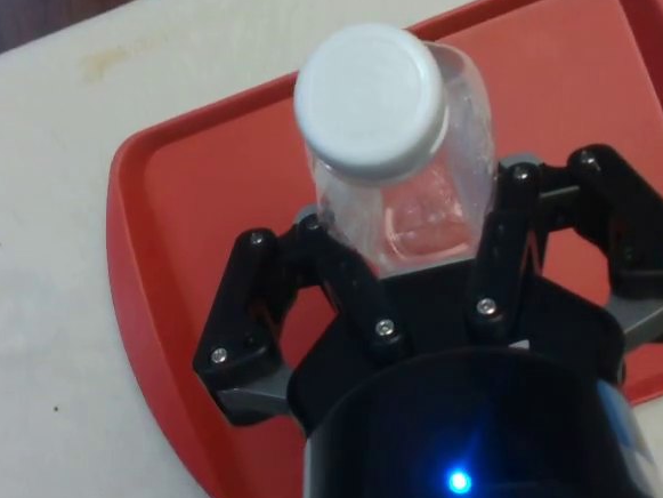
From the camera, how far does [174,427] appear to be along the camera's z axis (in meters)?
0.423

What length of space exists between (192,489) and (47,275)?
17.1 centimetres

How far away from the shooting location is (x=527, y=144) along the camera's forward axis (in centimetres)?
44.1

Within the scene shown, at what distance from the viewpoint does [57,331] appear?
464 mm

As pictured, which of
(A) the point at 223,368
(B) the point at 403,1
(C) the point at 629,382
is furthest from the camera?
(B) the point at 403,1

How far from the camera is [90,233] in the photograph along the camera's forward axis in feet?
1.526

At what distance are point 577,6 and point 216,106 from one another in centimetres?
23.5

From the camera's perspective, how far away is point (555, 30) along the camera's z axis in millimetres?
442

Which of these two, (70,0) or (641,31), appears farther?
(70,0)

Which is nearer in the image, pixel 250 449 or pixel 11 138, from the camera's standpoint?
pixel 250 449

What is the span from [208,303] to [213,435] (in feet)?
0.275

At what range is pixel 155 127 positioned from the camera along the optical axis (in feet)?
1.468

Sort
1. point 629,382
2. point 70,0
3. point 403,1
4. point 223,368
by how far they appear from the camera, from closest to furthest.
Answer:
point 223,368, point 629,382, point 403,1, point 70,0

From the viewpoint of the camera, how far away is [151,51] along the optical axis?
0.467 metres

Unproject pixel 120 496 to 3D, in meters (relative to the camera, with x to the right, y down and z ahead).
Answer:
(-0.138, 0.162, 0.454)

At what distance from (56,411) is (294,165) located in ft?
0.746

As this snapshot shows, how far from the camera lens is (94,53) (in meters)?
0.471

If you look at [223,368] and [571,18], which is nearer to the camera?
[223,368]

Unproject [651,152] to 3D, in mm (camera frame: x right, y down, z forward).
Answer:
(196, -59, 432)

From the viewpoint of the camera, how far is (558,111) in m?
0.440

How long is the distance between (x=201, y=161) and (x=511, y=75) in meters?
0.206

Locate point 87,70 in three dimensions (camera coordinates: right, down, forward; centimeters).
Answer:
(-16.4, -12.0, 47.1)

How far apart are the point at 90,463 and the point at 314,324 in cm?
17.4
